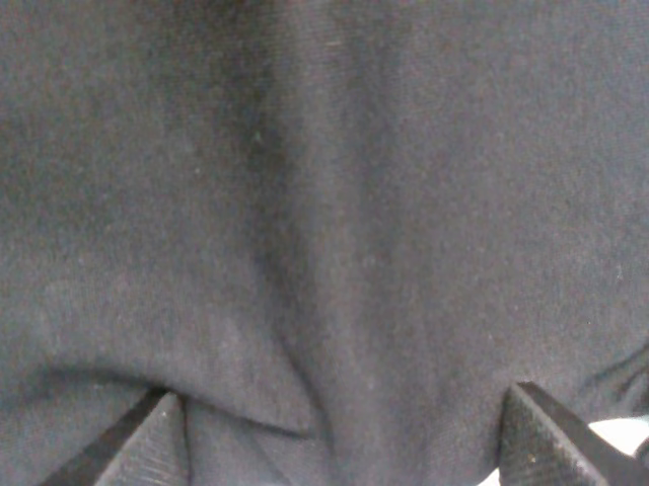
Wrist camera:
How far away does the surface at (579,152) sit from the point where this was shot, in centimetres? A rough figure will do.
11
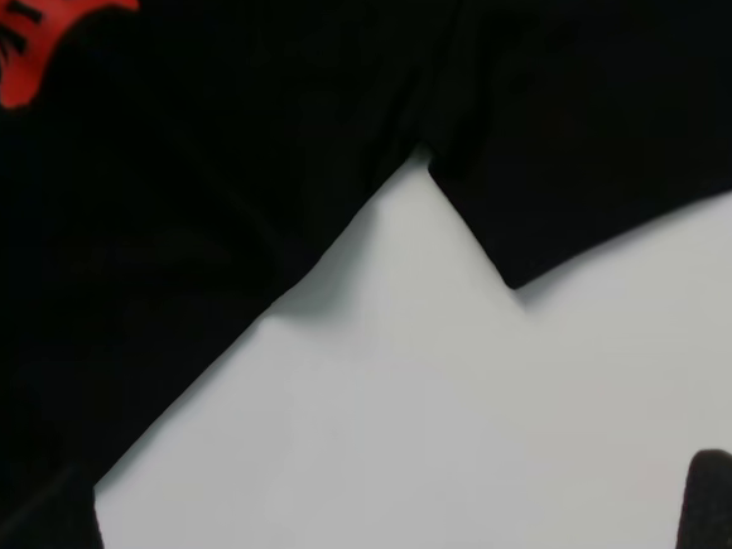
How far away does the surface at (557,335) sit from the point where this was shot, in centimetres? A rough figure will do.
30
